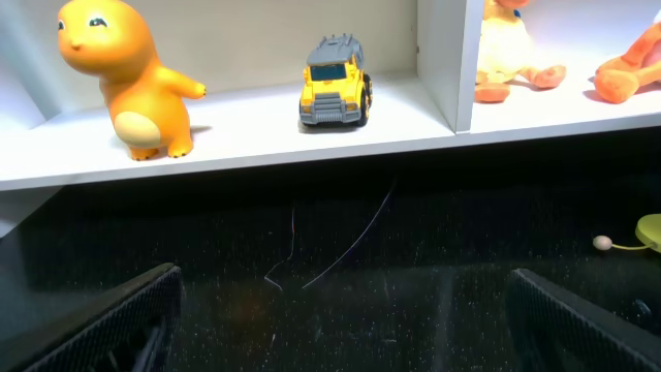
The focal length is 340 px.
Does the gap between the lens and point <356, 74> exceed 20 centimeters? Reply YES or NO. YES
If I'm looking through this camera, how far away is point <70, 236>, in cm? approx. 41.0 centimeters
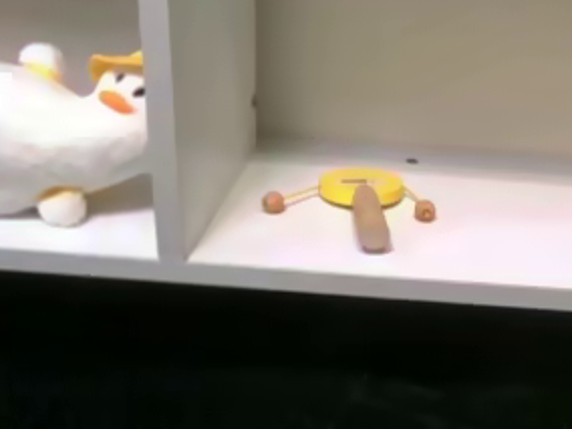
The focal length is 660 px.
Does the gap between the lens and point <532, 103> exceed 110 centimeters? Reply YES or NO. NO
If I'm looking through this camera, how far away is point <218, 200>, in cm? approx. 37.5 centimeters
